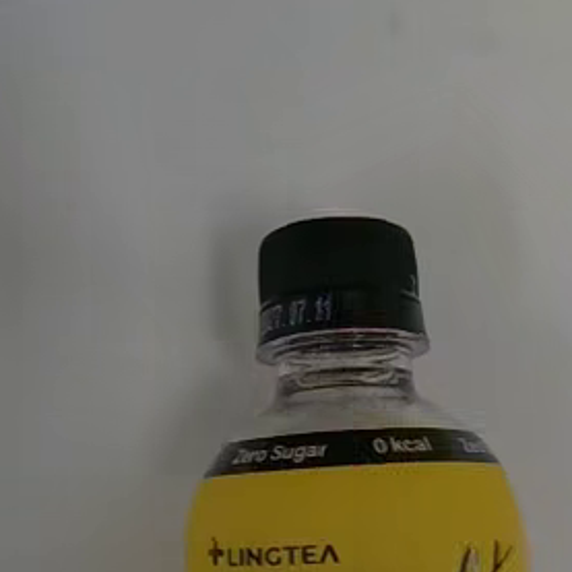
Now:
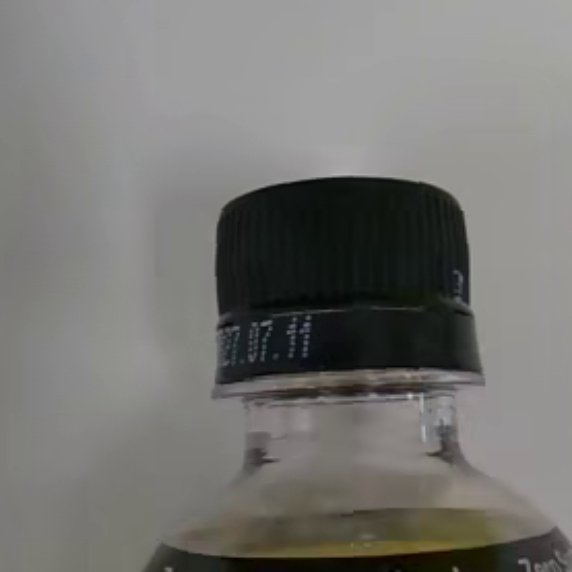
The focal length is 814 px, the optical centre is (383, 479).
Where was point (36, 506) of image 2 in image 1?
[66, 477]
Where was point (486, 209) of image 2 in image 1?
hidden
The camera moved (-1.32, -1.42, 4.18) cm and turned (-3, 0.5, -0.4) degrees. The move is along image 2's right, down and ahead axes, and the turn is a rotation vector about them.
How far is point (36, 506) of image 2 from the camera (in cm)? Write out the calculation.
Same point in image 1: (66, 477)
Lens distortion: small
With the camera's turn undone = (66, 477) rotated by (3, -0.5, 0.4) degrees = (57, 432)
Parallax in y = 432 - 506 = -74 px
Pixels from centre = 432 - 479 = -47 px
Depth = (focal length * move down - pixels from centre * move ahead) / parallax = (814 * (-1.42) - (-47) * 4.18) / (-74) = (-1155.88 - (-196.46)) / (-74) = -959.42 / (-74) = 13.0 cm
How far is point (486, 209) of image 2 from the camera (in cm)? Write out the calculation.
Same point in image 1: hidden, so can't triangulate
Depth: about 14.7 cm
